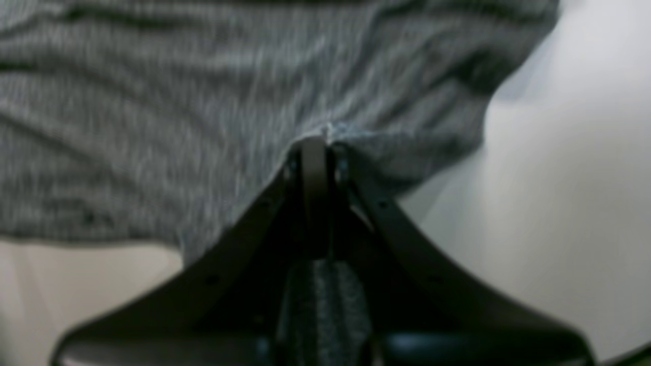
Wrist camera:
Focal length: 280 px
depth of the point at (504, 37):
7.3 in
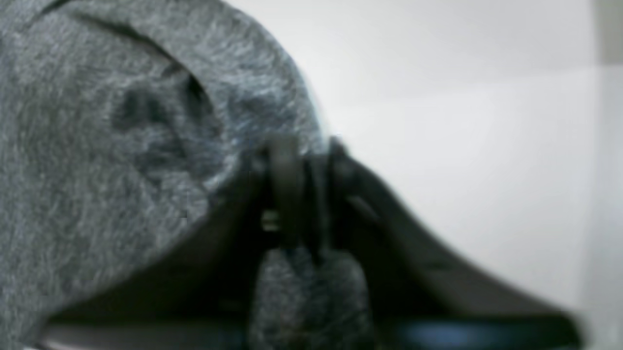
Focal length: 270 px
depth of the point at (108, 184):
5.0 in
